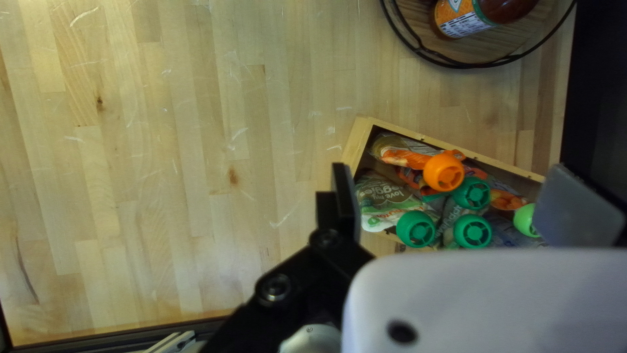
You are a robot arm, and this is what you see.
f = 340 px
nearest pick (the spot at pixel (354, 315), the spot at pixel (263, 239)) ... the spot at pixel (354, 315)
line length the spot at pixel (197, 113) to the spot at pixel (354, 315) ... 377mm
depth at the spot at pixel (69, 154) ... 404mm
deeper object, the spot at pixel (182, 255) vs the spot at pixel (350, 230) ... the spot at pixel (182, 255)
